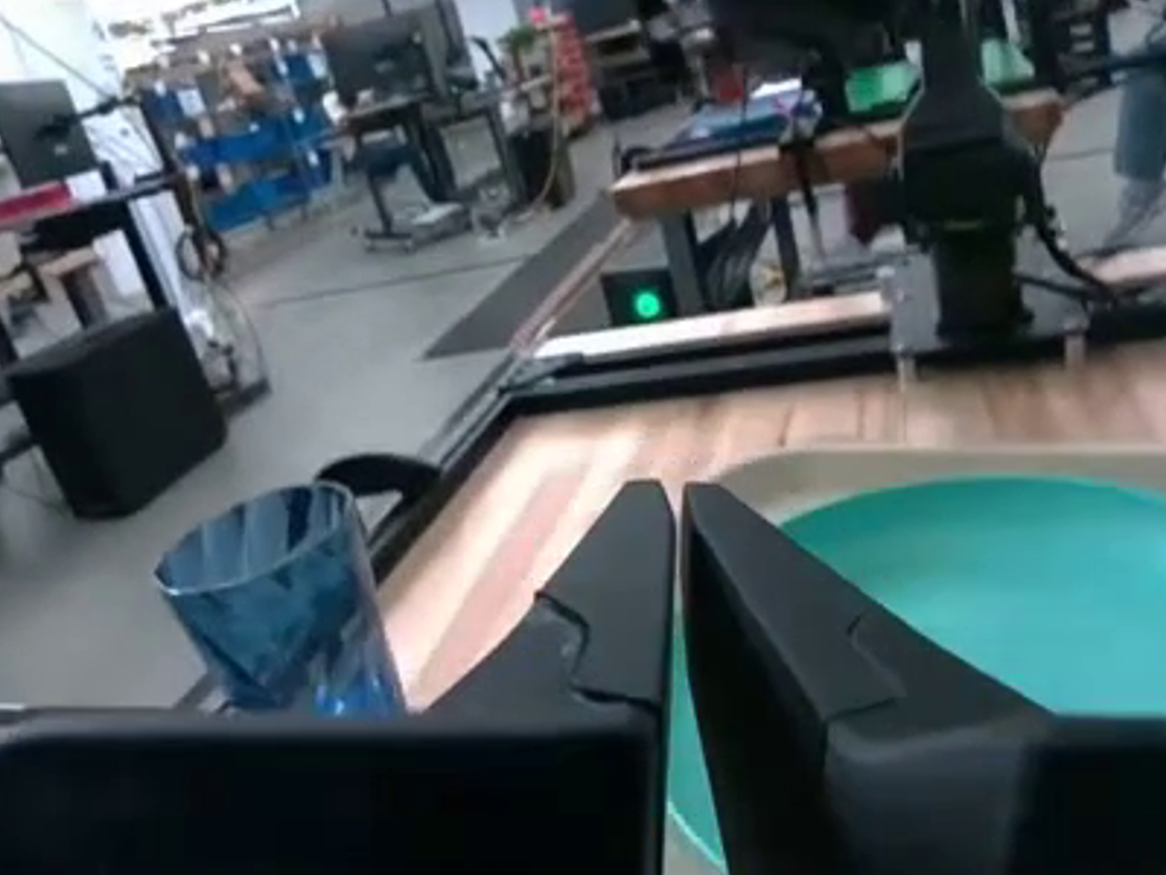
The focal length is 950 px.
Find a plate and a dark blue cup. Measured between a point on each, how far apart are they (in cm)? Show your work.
Plate: pixel (1112, 596), depth ≈ 38.2 cm
Dark blue cup: pixel (263, 578), depth ≈ 38.2 cm
Offset across the image ≈ 34.5 cm
Depth offset = 38.2 - 38.2 = 0.0 cm
Distance = sqrt(offset across the image^2 + depth offset^2) = sqrt(34.5^2 + 0.0^2) = 34.5 cm
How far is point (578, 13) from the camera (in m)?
4.789
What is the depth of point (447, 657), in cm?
47.7
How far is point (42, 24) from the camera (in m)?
4.395
